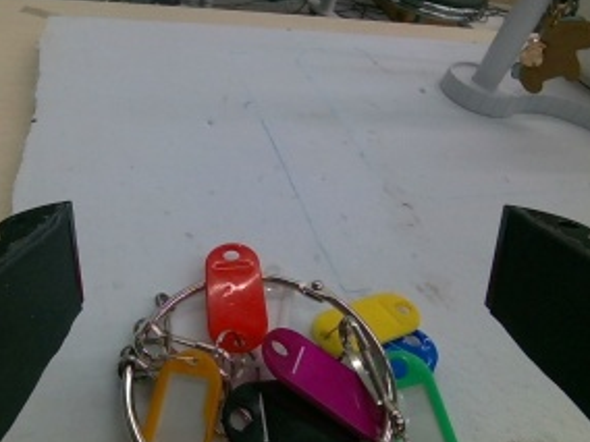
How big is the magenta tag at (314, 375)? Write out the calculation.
Real size ≈ 4.3 cm
Opposite edges: (264, 338), (378, 421)
Size in pixels = √((378 − 264)² + (421 − 338)²) = 141 px
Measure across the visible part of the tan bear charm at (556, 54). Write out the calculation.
Real size ≈ 3.6 cm
Opposite edges: (533, 42), (581, 68)
Size in pixels = √((581 − 533)² + (68 − 42)²) = 55 px
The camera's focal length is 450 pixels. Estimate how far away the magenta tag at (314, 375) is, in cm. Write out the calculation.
Distance = focal length × real size / size in pixels = 450 × 4.3 / 141 = 13.7 cm
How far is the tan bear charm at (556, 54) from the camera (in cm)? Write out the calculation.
Distance = focal length × real size / size in pixels = 450 × 3.6 / 55 = 29.5 cm
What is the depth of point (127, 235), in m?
0.201
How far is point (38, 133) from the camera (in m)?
0.239
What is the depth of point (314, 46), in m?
0.371
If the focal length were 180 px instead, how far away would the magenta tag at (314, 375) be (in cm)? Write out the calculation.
Distance = focal length × real size / size in pixels = 180 × 4.3 / 141 = 5.5 cm
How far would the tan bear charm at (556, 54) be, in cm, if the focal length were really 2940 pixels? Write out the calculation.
Distance = focal length × real size / size in pixels = 2940 × 3.6 / 55 = 192.4 cm
